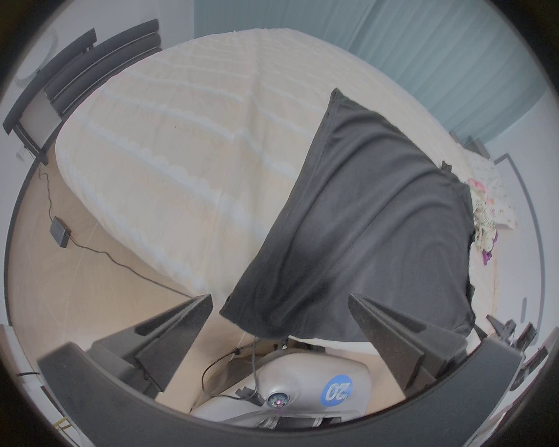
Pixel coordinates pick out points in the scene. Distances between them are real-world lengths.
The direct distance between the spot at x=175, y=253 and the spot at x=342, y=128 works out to 275 millimetres.
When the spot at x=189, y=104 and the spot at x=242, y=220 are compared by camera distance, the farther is the spot at x=189, y=104.
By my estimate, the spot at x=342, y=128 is 203 millimetres from the camera.
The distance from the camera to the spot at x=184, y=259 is 122 millimetres.
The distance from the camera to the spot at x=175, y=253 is 121 millimetres.
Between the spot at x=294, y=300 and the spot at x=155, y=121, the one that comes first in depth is the spot at x=294, y=300.
